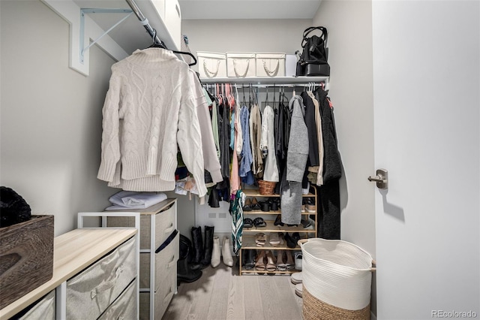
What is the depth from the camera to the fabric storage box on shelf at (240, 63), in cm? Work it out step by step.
Edges: (226, 65), (255, 65)
Physical size across the line of sight ≈ 30.1 cm
Size in pixels = 255 - 226 = 29 px
Focal length ≈ 180 px
Distance = focal length · physical size / size in pixels = 180 · 30.1 / 29 = 186.8 cm
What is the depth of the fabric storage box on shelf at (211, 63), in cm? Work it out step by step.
Edges: (197, 64), (226, 64)
Physical size across the line of sight ≈ 29.9 cm
Size in pixels = 226 - 197 = 29 px
Distance = focal length · physical size / size in pixels = 180 · 29.9 / 29 = 185.6 cm
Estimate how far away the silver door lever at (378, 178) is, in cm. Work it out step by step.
Edges: (379, 169), (379, 188)
Physical size across the line of sight ≈ 8.4 cm
Size in pixels = 188 - 169 = 19 px
Distance = focal length · physical size / size in pixels = 180 · 8.4 / 19 = 79.6 cm
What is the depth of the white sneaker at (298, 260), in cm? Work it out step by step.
Edges: (299, 252), (298, 270)
Physical size across the line of sight ≈ 18.0 cm
Size in pixels = √((299 - 298)² + (270 - 252)²) = 18 px
Distance = focal length · physical size / size in pixels = 180 · 18.0 / 18 = 180.0 cm
